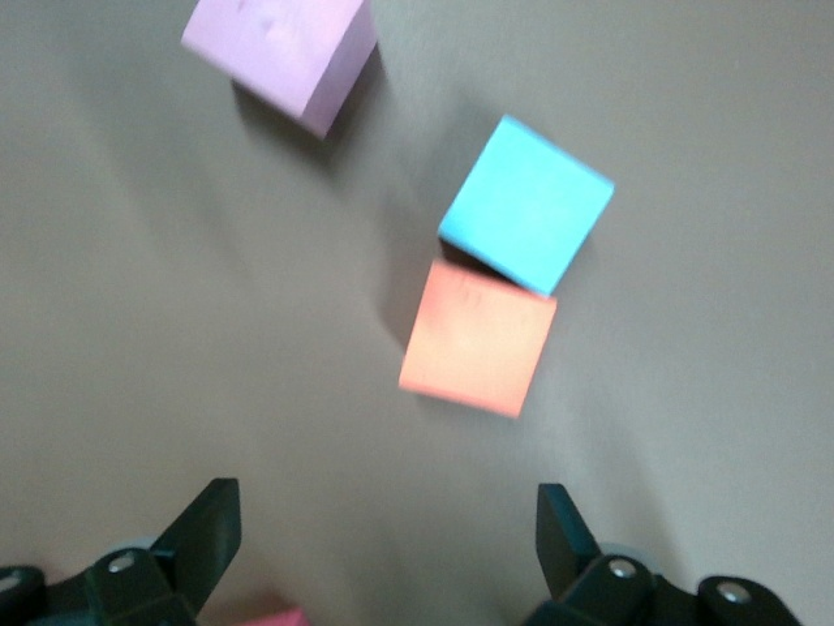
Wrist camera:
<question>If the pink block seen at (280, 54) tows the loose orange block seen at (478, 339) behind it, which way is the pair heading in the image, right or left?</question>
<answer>Left</answer>
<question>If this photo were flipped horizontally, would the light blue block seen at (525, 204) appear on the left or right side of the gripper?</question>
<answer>Left</answer>
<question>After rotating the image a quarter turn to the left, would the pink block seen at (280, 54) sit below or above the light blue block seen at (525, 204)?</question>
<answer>Below</answer>
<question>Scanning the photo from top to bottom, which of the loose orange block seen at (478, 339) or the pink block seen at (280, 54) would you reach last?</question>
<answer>The loose orange block</answer>
